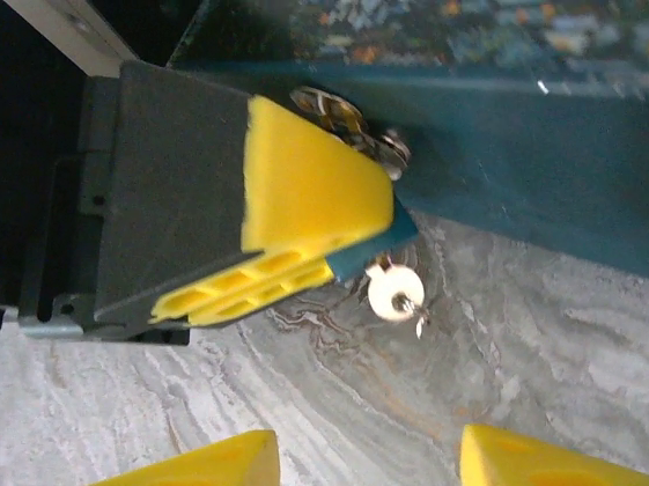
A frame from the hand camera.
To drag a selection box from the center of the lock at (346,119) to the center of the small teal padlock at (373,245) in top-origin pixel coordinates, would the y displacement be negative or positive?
positive

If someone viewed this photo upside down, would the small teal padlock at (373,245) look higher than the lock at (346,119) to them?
yes

